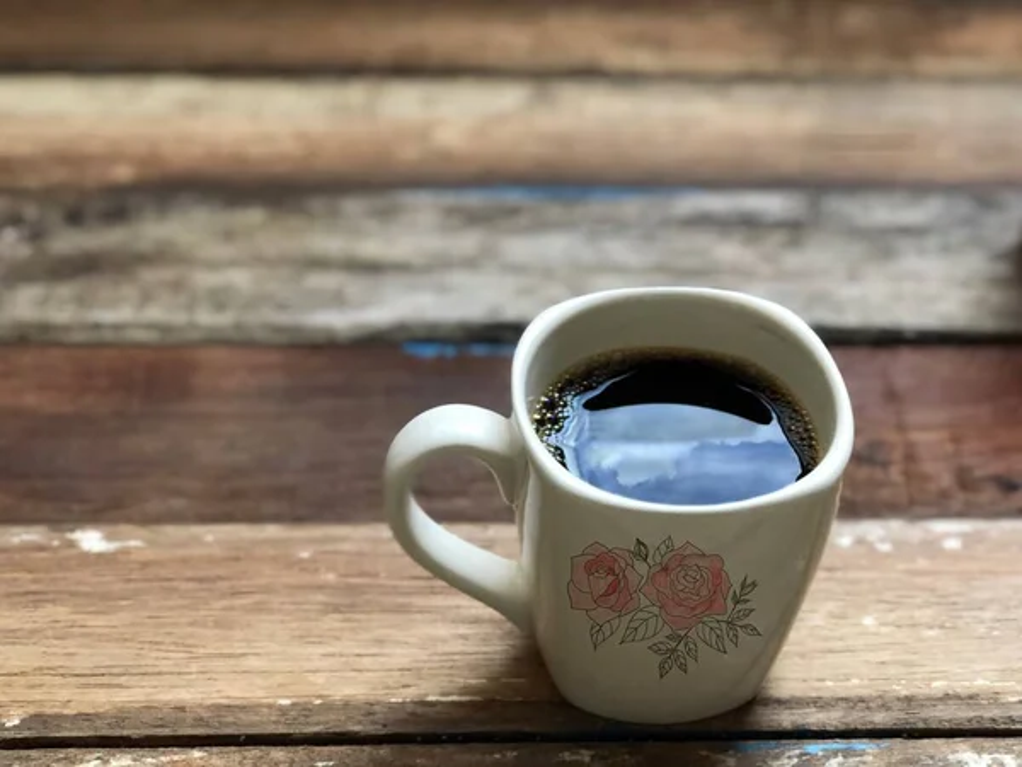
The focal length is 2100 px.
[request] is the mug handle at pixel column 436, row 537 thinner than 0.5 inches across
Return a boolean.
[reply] False
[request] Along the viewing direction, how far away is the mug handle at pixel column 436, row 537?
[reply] 22.1 inches.
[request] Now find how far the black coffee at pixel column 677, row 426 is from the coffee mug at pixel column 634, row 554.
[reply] 2.4 inches.
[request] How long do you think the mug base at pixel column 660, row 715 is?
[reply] 2.0 inches.
